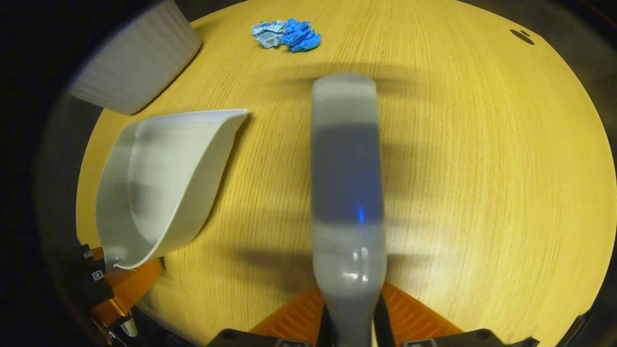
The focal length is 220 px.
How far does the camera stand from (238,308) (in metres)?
0.15

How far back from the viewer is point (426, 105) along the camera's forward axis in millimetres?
150

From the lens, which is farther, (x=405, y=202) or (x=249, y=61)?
(x=249, y=61)

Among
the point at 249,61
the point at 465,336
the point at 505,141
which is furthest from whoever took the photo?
the point at 249,61

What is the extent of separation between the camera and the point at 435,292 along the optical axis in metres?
0.12

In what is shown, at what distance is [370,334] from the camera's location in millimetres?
84

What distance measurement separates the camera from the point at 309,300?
0.11 m

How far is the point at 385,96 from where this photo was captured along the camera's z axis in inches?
6.27

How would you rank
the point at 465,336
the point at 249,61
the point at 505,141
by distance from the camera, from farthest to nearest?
the point at 249,61 > the point at 505,141 > the point at 465,336

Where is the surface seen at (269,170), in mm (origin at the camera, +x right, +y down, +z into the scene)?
(-31, -3, 164)

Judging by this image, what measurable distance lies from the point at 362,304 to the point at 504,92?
259mm

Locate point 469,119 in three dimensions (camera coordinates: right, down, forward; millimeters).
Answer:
(133, -60, 139)

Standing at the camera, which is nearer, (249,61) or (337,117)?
(337,117)

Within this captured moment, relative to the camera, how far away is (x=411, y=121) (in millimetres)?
150

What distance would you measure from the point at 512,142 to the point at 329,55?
199mm

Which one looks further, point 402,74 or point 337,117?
point 402,74

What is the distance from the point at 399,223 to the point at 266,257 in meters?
0.10

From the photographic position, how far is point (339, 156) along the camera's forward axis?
0.10 m

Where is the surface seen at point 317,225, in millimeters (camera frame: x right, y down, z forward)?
(4, 28, 98)

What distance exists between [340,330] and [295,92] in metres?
0.20

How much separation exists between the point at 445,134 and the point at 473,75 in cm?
10.3

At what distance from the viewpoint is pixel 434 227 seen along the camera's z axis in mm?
128
